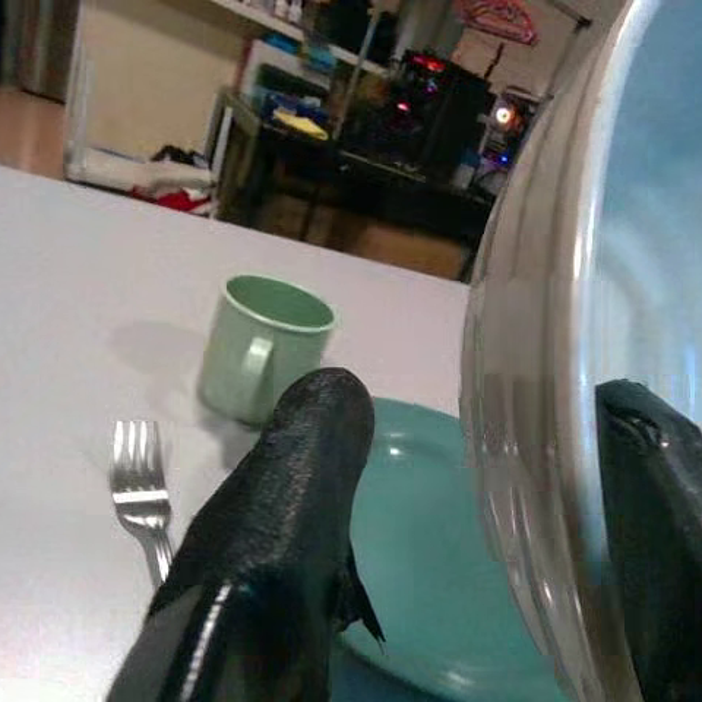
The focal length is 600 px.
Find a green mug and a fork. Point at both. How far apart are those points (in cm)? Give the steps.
Green mug: at (262, 348), depth ≈ 36.6 cm
Fork: at (141, 477), depth ≈ 31.4 cm
Difference across the image ≈ 8.5 cm
Depth difference = 36.6 - 31.4 = 5.2 cm
Total distance = sqrt(difference across the image^2 + depth difference^2) = sqrt(8.5^2 + 5.2^2) = 10.0 cm
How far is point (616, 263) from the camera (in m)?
0.156
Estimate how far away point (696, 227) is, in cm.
16.1
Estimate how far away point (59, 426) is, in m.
0.326
